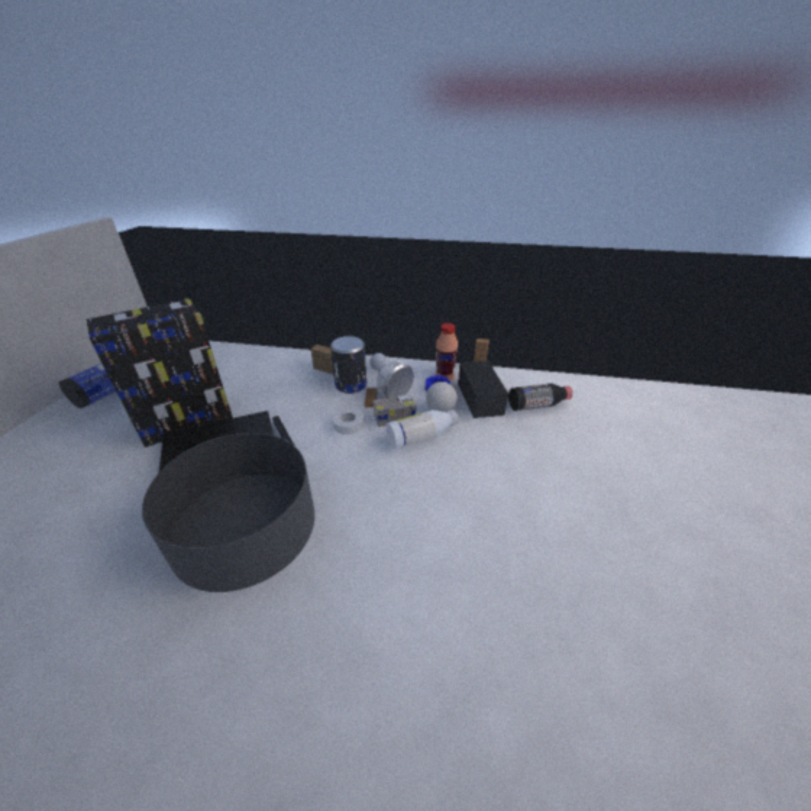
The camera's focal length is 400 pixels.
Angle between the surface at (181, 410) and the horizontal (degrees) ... 90
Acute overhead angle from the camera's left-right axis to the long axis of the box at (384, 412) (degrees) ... 15
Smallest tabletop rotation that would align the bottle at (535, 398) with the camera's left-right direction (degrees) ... 12
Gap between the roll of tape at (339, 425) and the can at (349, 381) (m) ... 0.077
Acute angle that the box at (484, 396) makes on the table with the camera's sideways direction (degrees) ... 82
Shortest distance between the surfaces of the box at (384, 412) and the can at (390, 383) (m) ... 0.025
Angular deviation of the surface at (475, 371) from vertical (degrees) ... 90
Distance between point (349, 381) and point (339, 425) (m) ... 0.133
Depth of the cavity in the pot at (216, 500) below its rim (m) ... 0.093
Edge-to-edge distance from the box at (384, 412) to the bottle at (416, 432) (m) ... 0.024
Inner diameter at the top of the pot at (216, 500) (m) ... 0.210
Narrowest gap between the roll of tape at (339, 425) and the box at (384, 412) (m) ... 0.025
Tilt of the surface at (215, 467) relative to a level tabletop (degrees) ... 90
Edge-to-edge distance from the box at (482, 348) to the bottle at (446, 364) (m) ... 0.053
